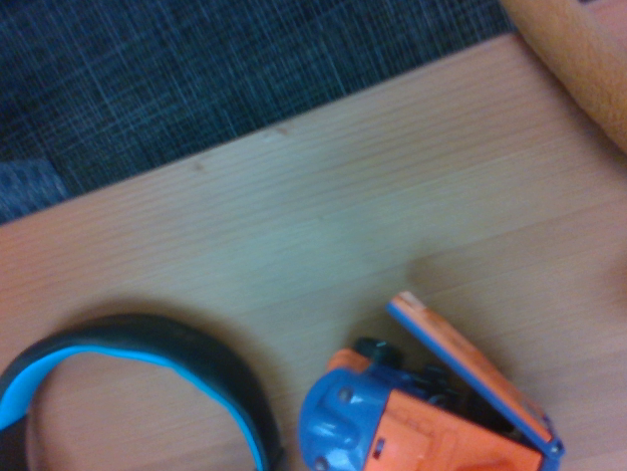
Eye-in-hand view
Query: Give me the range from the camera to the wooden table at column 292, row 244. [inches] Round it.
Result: 9
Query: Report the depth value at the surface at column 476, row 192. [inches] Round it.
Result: 8
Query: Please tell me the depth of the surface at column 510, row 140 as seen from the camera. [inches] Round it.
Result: 8
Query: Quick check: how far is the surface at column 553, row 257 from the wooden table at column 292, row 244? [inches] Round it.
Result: 4
